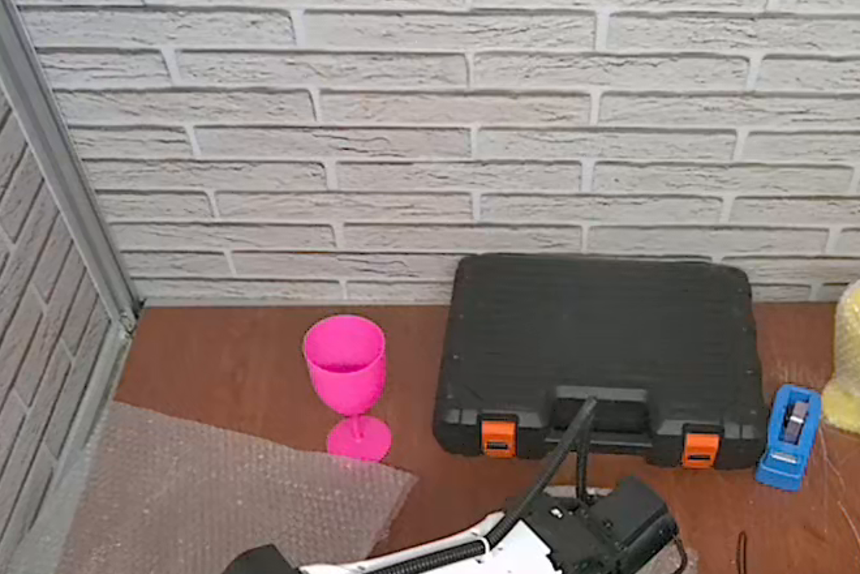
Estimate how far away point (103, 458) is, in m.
1.079
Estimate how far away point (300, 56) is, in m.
1.000
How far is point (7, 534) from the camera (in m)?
1.002
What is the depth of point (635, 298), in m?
1.180
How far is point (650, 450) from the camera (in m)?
1.036
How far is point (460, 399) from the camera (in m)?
1.037
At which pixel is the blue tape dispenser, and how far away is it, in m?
(796, 414), 1.054 m
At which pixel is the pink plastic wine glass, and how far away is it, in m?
(342, 350), 0.991 m
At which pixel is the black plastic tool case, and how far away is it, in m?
(663, 363), 1.073 m
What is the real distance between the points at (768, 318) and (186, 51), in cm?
75.3
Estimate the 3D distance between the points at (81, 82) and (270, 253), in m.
0.287
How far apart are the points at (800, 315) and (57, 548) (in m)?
0.919
